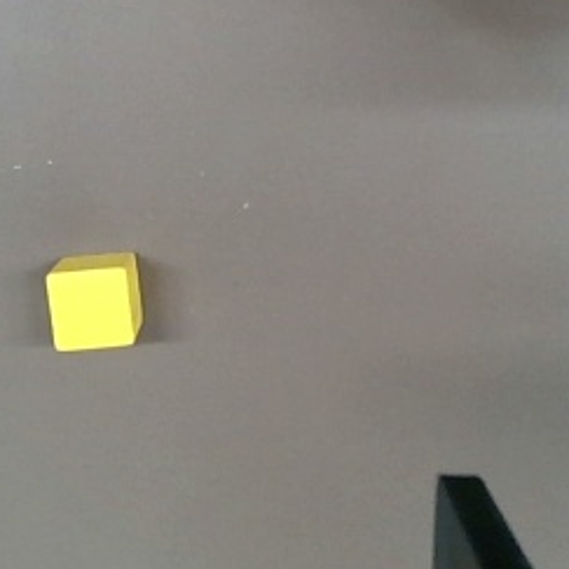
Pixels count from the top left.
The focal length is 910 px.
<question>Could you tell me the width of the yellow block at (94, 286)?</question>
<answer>about 54 mm</answer>
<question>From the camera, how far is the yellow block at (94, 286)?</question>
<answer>about 550 mm</answer>
